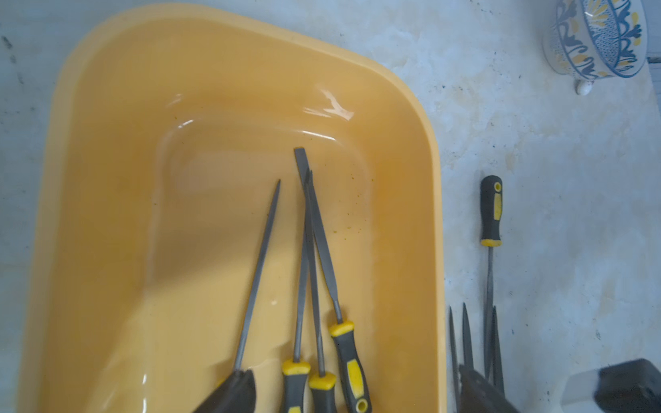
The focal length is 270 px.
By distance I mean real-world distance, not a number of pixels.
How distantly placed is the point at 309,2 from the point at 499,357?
31.4cm

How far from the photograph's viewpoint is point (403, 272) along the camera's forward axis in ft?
0.528

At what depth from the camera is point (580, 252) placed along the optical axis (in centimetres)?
28.9

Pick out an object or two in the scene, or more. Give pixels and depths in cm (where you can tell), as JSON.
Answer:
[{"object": "yellow storage box", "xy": [77, 75], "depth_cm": 9.9}, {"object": "blue patterned bowl", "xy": [598, 25]}]

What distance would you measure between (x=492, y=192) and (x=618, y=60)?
8.89 inches

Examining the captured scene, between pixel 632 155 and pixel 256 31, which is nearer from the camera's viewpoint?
pixel 256 31

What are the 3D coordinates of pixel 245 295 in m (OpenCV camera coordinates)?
(-0.051, 0.051, 0.162)

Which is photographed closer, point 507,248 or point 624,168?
point 507,248

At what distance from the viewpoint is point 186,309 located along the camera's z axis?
15.0 centimetres

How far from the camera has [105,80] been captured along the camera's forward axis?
0.109 metres

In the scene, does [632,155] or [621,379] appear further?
[632,155]

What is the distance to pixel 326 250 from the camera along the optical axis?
18.0 centimetres

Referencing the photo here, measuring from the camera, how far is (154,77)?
133 millimetres

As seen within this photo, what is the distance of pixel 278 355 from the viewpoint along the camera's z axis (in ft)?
0.534

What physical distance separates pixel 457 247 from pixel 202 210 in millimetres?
200

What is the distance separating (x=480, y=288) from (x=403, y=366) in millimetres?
121

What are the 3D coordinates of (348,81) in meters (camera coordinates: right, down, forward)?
(0.010, -0.064, 0.153)

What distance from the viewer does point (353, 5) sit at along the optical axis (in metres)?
0.223
